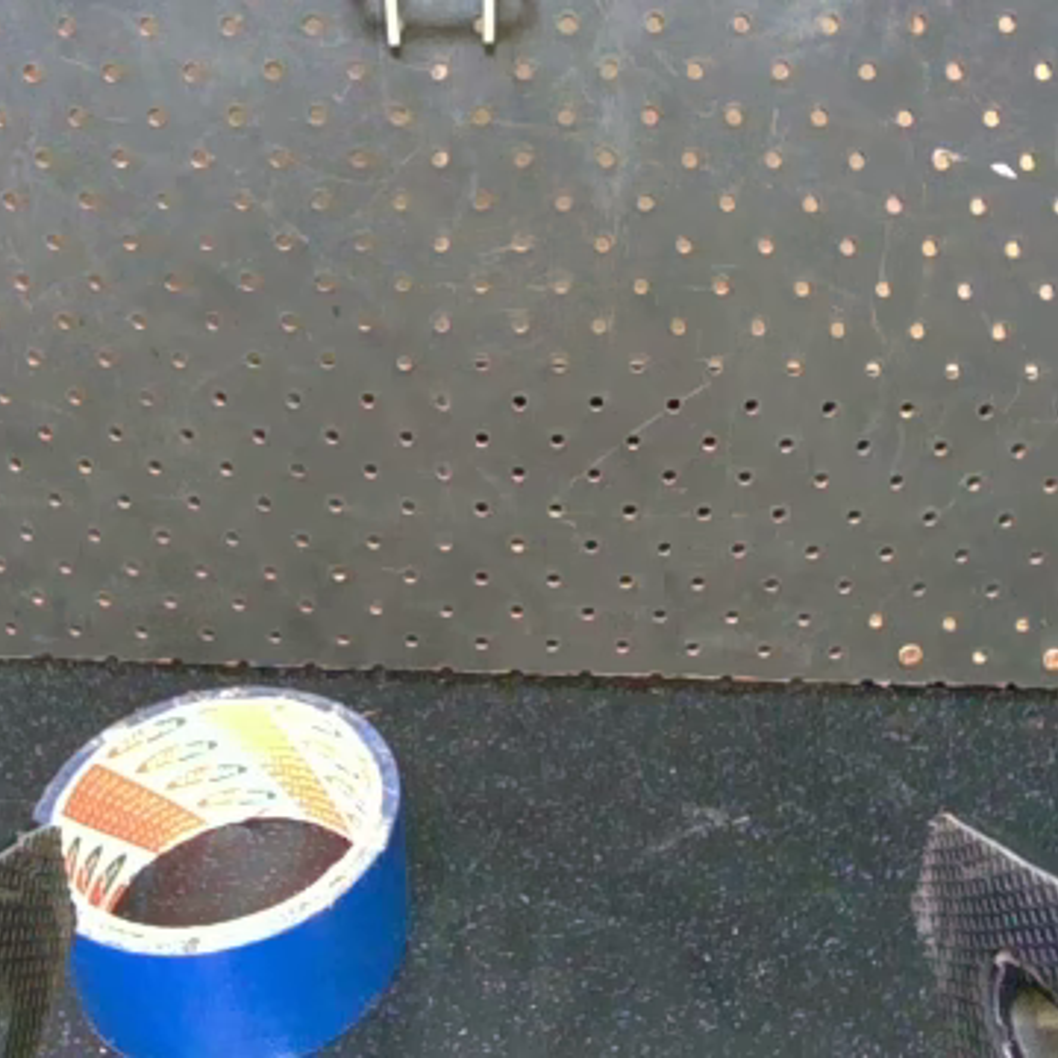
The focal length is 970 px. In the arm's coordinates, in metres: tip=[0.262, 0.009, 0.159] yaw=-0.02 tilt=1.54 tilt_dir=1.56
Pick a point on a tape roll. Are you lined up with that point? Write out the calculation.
Tape roll: pixel (230, 865)
Where the gripper would land if lowered vertically: below the picture
Gap right in the picture ≈ -0.082 m
Gap up in the picture ≈ 0.125 m
Picture right, in the arm's axes = (cos(yaw), sin(yaw)) = (cos(-0.02), sin(-0.02)) = (1.000, -0.020)
Picture up, in the arm's axes = (-sin(yaw), cos(yaw)) = (0.020, 1.000)
Move = gap right × picture right + gap up × picture up = -0.082 × (1.000, -0.020) + 0.125 × (0.020, 1.000) = (-0.080, 0.127) m
Goal = tip + move = (0.262, 0.009) + (-0.080, 0.127) = (0.182, 0.136) m
Distance to move = √((-0.080)² + 0.127²) = 0.150 m
Lined up (within 0.02 m)? 0.150 ≥ 0.02, so no
